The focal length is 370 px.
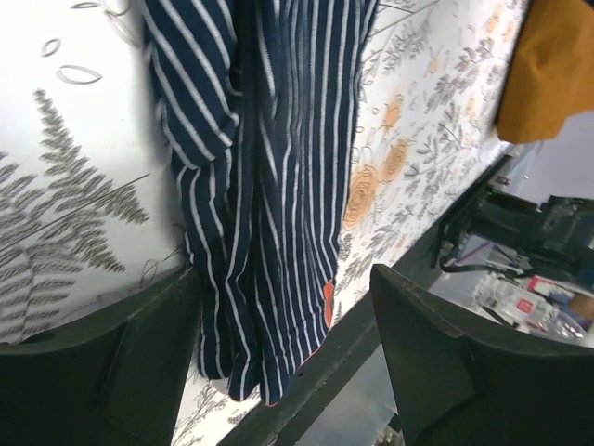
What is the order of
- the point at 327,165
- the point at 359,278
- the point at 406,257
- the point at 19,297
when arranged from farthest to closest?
the point at 406,257
the point at 359,278
the point at 327,165
the point at 19,297

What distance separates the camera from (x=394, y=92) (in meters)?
0.209

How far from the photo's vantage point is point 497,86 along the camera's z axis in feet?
1.116

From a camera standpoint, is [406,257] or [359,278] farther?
[406,257]

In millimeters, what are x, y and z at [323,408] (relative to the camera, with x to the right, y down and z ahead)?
(33, 177, 353)

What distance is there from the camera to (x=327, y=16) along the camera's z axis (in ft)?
0.404

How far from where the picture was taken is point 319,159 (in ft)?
0.490

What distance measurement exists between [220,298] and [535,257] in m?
0.382

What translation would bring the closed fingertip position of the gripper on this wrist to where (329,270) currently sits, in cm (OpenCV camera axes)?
(2.1, 0.4, 3.5)

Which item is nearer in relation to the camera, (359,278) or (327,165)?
(327,165)

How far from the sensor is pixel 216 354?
158mm

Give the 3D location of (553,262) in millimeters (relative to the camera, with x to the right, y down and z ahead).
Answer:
(275, 38, 375)

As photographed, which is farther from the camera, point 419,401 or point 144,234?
point 144,234

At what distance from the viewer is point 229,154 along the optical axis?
0.118m

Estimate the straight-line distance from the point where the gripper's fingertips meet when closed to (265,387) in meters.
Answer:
0.055

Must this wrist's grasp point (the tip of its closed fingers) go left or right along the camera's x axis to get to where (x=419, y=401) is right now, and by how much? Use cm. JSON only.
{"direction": "right", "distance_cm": 3.5}

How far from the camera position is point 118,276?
125 mm

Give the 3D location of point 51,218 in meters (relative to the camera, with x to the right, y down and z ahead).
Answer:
(-0.067, -0.002, 0.102)

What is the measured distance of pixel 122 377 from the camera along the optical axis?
0.078 m

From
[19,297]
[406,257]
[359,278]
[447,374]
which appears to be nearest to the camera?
[447,374]

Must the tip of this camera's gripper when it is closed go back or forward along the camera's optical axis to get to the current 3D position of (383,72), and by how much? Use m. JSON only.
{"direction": "forward", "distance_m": 0.044}

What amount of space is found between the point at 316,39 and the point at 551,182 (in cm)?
70.6

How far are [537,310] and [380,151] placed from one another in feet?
2.334

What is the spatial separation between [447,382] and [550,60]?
1.209 ft

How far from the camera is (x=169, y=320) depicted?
0.107m

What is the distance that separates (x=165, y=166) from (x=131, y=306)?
0.048 metres

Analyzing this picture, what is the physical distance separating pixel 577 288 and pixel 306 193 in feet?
1.224
